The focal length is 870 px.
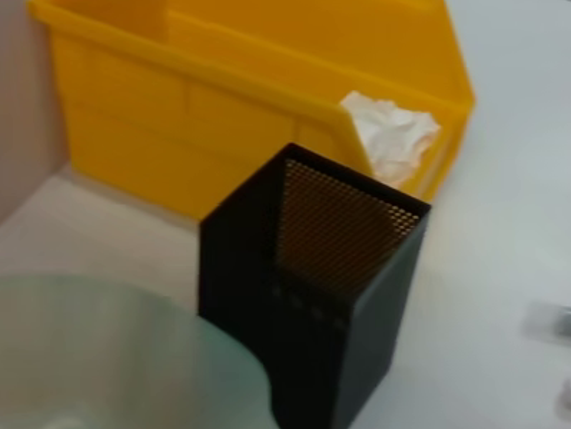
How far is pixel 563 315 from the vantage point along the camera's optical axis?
47.2cm

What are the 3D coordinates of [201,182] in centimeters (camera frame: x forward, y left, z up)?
(48.3, 4.7, 1.8)

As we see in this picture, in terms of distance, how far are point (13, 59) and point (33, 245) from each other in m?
0.104

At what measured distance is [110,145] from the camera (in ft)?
1.635

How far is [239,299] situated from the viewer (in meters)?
0.359

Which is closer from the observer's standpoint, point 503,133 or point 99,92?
point 99,92

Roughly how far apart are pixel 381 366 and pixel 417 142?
5.55 inches

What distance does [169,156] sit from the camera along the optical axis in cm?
48.0

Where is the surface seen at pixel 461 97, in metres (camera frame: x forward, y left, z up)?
(0.520, -0.104, 0.069)

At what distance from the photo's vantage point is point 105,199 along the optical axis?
0.518 metres

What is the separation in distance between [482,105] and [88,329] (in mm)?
360

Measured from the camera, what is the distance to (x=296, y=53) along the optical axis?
54.8 centimetres

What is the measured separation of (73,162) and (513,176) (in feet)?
0.919

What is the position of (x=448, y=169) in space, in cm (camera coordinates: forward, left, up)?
(52.0, -9.6, 2.7)

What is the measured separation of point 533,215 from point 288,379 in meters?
0.241

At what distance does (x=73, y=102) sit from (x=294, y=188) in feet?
0.515

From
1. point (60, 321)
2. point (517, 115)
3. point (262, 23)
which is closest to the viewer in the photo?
point (60, 321)

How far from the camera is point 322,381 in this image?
14.14 inches

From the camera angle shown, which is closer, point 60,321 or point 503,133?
point 60,321

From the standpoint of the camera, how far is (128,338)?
389 millimetres

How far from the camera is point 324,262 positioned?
0.424 meters

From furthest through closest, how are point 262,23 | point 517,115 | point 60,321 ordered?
point 517,115
point 262,23
point 60,321

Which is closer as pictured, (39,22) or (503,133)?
(39,22)
